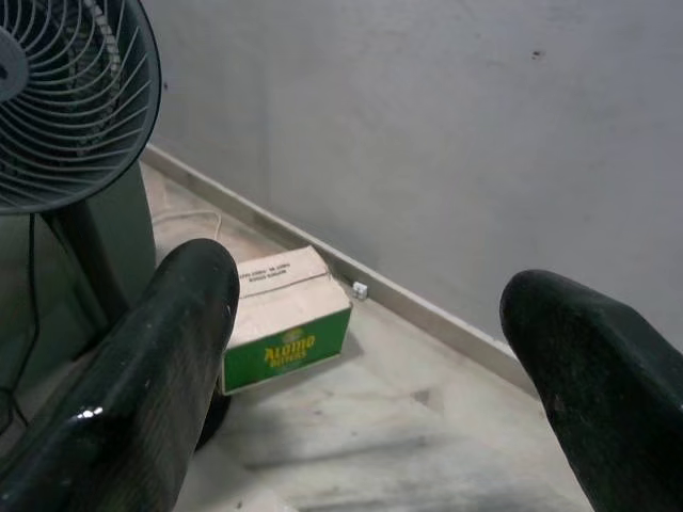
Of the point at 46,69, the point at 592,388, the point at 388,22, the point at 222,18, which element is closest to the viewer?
the point at 592,388

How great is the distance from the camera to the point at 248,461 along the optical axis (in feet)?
2.69

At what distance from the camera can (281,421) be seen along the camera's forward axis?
2.852ft

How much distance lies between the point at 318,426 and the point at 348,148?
56.9 centimetres

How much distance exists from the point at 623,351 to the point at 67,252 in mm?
746

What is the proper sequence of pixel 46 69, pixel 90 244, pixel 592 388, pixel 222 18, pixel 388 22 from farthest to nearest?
1. pixel 222 18
2. pixel 388 22
3. pixel 90 244
4. pixel 46 69
5. pixel 592 388

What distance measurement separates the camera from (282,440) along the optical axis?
84.8 cm

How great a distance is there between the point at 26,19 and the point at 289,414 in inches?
29.77

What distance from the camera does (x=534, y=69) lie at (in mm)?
653

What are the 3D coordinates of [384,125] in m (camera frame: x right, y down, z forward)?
(0.072, -0.251, 0.841)

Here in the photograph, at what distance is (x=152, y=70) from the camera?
15.35 inches

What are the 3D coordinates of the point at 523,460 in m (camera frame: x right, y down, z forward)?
(0.351, 0.408, 0.865)

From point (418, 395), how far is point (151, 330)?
93.5 centimetres

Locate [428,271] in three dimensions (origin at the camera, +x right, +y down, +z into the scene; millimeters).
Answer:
(179, 35, 965)

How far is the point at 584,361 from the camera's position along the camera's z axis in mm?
72

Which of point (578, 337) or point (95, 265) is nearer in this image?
point (578, 337)

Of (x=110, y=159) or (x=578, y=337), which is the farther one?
(x=110, y=159)

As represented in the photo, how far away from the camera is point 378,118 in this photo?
84.1cm

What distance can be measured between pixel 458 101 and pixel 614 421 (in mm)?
752

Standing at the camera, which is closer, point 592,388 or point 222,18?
point 592,388

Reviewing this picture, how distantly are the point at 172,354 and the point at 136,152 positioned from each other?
0.40 meters

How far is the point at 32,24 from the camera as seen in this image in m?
0.33

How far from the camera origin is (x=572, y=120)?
2.168ft
